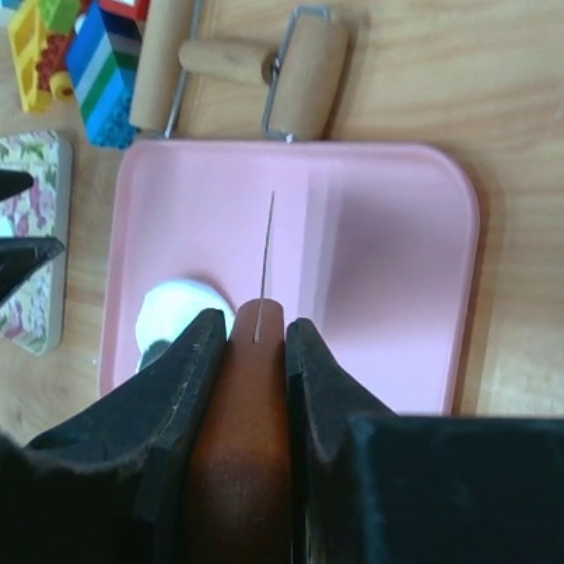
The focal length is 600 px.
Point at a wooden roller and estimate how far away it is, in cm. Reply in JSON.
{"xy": [314, 60], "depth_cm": 30.1}
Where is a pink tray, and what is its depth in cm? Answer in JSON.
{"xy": [375, 230], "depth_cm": 29.1}
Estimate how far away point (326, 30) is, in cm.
29.8
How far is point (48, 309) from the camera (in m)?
0.553
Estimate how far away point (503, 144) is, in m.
0.247
